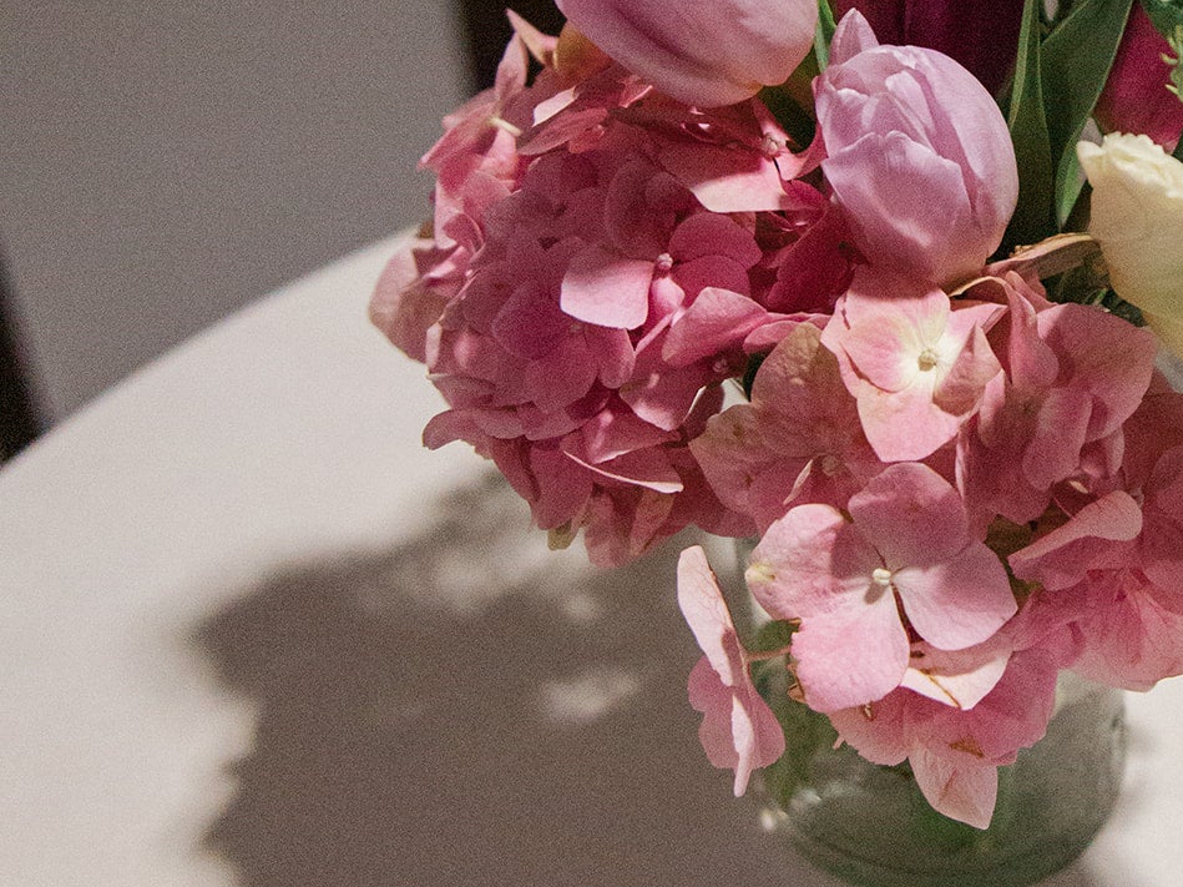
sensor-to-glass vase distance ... 69.0 cm
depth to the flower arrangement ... 58.3 cm
